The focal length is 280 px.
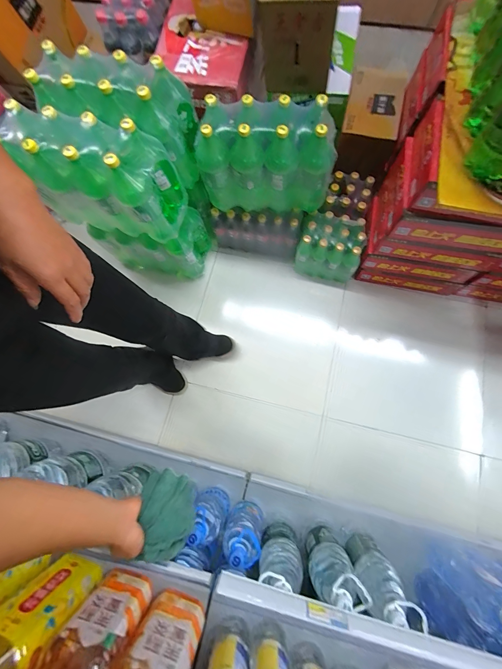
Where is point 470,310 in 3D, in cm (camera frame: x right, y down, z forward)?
(89.3, -10.1, 108.8)

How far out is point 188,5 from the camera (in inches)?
31.11

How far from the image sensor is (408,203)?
2.374 feet

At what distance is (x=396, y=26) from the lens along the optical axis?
1250 mm

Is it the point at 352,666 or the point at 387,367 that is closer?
the point at 352,666

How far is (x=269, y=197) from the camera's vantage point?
95.5cm

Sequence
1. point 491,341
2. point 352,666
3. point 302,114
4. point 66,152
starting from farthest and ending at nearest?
point 491,341, point 302,114, point 66,152, point 352,666

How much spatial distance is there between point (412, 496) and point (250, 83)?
1.530 meters

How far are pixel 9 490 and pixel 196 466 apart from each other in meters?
0.630

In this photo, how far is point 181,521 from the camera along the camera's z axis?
51.9cm

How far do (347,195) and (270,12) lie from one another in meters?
0.560

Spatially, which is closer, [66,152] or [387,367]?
[66,152]

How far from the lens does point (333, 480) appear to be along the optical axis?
1.023 metres

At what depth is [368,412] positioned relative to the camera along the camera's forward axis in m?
1.095

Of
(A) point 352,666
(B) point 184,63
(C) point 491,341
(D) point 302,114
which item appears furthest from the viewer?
(C) point 491,341

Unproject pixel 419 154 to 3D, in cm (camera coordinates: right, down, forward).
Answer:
(44.1, -47.0, 68.3)

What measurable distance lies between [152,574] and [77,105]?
1113 mm

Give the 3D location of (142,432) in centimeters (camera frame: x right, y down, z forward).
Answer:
(-40.9, 36.9, 112.0)

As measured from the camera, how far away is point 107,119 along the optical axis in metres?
0.754

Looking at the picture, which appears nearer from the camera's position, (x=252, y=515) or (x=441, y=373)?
(x=252, y=515)

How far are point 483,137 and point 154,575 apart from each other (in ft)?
3.387

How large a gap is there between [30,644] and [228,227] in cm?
109.6

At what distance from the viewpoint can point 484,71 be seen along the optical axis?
0.548m
